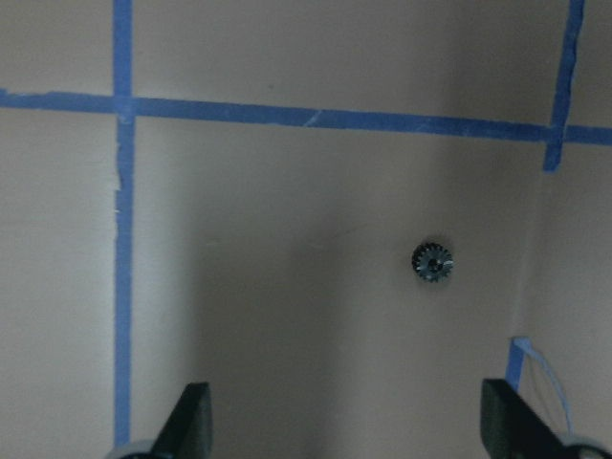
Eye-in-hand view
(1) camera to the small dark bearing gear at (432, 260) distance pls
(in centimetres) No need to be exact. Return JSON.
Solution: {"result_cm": 26}
